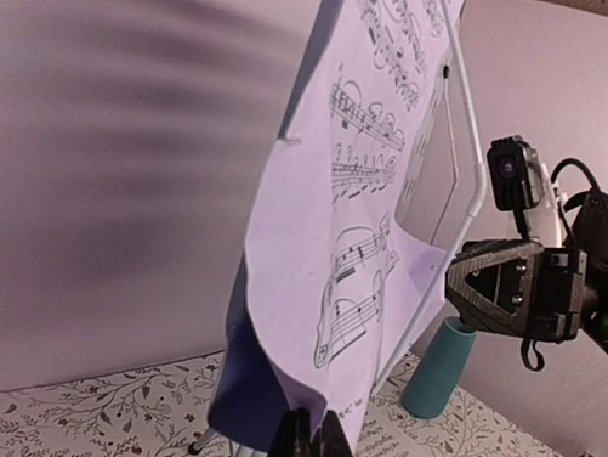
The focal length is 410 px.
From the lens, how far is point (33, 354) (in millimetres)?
550

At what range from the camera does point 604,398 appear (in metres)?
0.698

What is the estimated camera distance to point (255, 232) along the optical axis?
0.079m

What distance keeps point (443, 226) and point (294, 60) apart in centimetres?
56.4

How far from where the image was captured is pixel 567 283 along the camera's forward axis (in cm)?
24.1

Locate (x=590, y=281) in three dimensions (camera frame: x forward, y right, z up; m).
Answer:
(0.295, 0.245, -0.047)

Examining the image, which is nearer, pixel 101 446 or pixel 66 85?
pixel 66 85

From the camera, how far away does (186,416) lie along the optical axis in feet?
2.088

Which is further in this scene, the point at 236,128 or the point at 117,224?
the point at 236,128

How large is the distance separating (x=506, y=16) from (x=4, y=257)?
44.15 inches

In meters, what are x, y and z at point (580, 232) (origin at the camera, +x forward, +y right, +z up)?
(0.294, 0.231, -0.005)

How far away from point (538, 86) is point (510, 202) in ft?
2.319

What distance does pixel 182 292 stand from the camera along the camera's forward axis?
0.717m

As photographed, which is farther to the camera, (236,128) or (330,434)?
(236,128)

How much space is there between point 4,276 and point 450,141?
970 mm

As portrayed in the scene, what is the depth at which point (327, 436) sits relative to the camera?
79 mm

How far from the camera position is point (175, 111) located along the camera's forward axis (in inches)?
22.52

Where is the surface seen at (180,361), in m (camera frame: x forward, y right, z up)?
(0.762, -0.243, -0.262)

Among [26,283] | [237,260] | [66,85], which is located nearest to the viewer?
[66,85]

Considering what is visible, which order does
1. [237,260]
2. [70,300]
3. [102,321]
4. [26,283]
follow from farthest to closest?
[237,260] > [102,321] > [70,300] > [26,283]

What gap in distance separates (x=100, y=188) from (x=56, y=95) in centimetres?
14.9

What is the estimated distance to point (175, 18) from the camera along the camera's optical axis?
0.507 m

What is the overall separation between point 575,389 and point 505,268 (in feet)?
2.504
